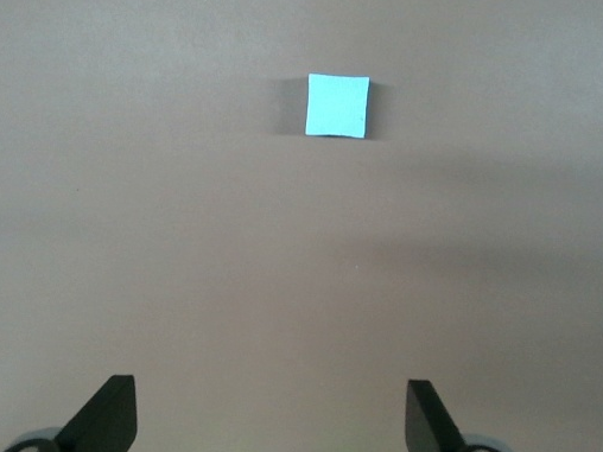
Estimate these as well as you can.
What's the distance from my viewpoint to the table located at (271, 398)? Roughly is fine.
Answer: Somewhere near 620 mm.
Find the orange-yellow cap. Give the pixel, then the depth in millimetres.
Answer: This image doesn't seem to have an orange-yellow cap in it.
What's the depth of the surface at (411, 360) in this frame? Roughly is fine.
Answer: It's about 591 mm away.
